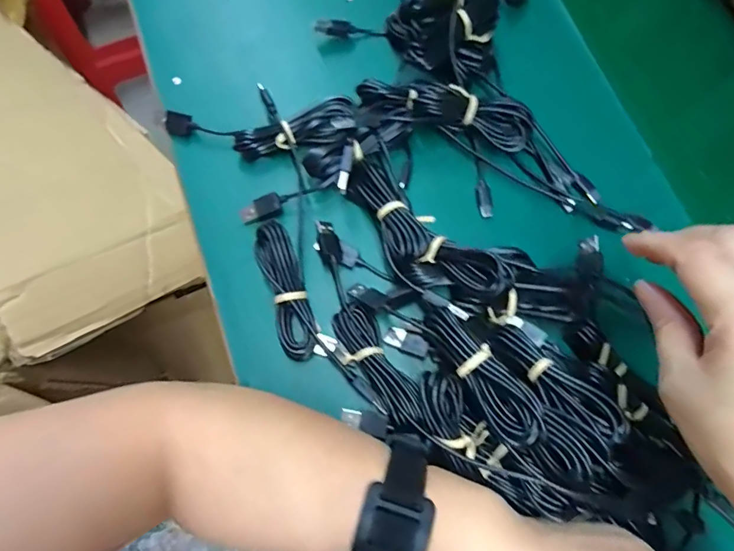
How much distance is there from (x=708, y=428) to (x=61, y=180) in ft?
1.473

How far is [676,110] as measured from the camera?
1.562 feet

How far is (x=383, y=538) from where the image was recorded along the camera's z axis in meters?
0.218

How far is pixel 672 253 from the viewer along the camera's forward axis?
0.203 meters

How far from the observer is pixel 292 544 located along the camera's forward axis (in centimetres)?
23.5

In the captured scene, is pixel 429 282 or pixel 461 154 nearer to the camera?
pixel 429 282

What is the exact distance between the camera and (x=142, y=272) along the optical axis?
353 mm

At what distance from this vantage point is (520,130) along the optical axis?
330mm

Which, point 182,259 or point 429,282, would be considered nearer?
point 429,282

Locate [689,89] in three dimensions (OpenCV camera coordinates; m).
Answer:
(0.327, -0.188, 0.458)

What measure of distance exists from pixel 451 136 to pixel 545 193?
0.082 m

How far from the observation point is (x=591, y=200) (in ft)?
1.104

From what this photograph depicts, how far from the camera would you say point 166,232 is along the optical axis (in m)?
0.379

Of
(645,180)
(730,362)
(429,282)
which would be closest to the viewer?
(730,362)

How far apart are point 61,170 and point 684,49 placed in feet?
1.939

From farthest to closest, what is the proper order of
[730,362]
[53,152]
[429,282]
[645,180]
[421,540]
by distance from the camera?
[645,180] > [53,152] > [429,282] > [421,540] > [730,362]

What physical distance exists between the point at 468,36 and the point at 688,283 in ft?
0.809

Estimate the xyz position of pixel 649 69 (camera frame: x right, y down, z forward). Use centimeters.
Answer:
(30.3, -22.0, 48.4)

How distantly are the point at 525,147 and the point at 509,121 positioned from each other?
2.2cm

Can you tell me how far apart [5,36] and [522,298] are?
0.514m

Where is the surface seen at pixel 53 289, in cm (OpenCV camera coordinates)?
(-21.3, 1.0, 30.7)

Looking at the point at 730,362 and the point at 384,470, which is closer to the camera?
the point at 730,362

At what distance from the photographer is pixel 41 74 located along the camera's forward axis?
41.0 centimetres
